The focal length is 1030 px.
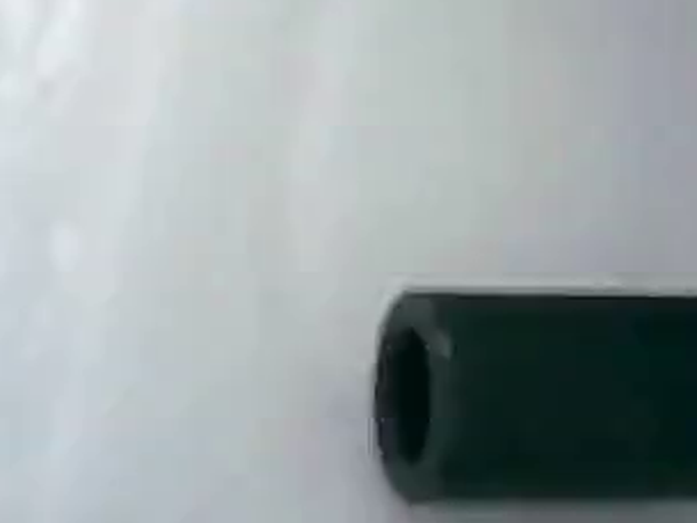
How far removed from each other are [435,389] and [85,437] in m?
0.03

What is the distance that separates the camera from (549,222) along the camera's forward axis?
116mm

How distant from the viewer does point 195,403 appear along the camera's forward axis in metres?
0.10

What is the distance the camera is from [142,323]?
10.0 cm

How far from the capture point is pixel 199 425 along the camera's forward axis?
10.0cm

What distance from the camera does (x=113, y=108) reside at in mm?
103

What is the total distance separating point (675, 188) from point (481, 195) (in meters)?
0.02

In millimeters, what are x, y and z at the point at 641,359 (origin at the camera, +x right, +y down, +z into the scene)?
(26, 9, 96)

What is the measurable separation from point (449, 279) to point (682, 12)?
1.82 inches

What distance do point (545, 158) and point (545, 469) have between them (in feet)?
0.12

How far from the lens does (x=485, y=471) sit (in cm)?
9.3

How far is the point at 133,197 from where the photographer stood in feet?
0.33

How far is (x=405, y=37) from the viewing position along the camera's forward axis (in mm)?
115

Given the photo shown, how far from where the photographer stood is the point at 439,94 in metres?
0.12

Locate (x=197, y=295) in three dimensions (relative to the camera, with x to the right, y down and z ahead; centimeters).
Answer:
(-1.5, 0.3, 10.2)

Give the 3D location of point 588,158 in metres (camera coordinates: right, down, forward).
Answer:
(0.027, -0.012, 0.119)

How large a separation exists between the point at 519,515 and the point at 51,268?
0.05 m
